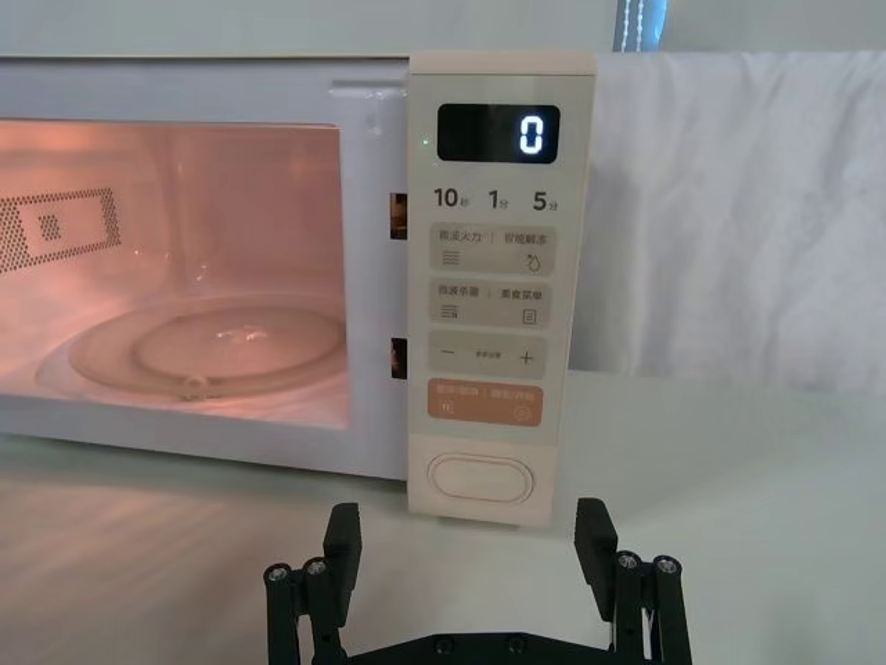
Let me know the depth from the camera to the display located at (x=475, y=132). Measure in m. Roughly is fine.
0.24
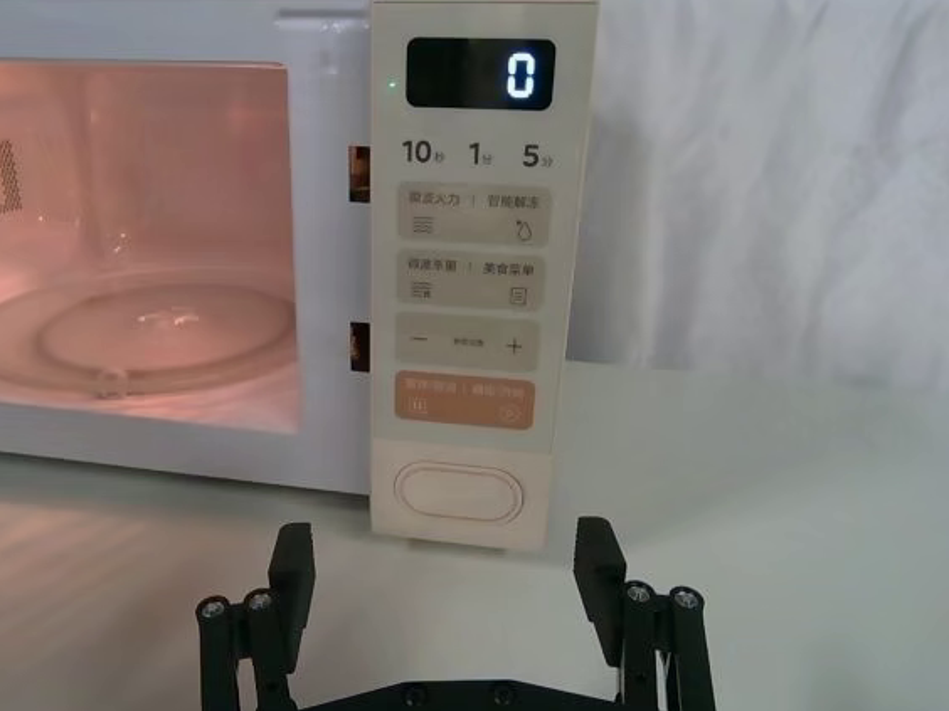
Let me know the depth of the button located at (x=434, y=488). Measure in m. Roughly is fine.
0.30
